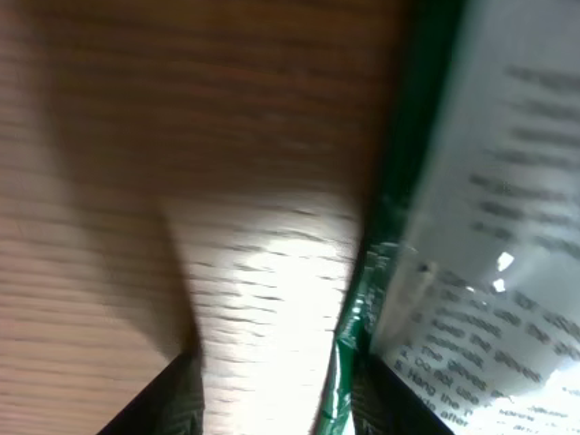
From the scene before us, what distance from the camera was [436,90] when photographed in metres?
0.06

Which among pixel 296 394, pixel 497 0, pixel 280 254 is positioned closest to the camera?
pixel 497 0

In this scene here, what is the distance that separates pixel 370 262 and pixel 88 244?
0.05m

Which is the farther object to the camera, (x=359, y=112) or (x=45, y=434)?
(x=45, y=434)

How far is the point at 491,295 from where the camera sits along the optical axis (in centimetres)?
8.1

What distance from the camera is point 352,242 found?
0.08m

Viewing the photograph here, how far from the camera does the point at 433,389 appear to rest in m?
0.10

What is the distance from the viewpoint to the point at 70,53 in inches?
2.33

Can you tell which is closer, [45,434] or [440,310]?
[440,310]

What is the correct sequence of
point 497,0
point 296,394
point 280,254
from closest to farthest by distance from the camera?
point 497,0
point 280,254
point 296,394

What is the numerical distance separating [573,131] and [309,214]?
41 mm

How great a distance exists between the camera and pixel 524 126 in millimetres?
65

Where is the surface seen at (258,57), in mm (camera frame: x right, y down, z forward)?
(-4, -22, 60)

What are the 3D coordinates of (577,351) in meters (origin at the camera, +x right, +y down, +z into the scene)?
(0.058, 0.027, 0.090)

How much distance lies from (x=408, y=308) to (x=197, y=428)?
0.160 feet

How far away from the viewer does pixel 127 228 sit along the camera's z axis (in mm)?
74

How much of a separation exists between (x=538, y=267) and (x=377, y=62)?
4.7 centimetres

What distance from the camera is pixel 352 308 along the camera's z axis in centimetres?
8.4

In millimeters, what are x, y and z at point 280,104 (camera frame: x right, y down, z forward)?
(-1, -16, 64)

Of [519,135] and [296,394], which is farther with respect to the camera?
[296,394]

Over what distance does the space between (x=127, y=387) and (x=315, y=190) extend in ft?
0.21

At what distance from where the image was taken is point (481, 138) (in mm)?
66

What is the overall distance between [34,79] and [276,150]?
0.116ft
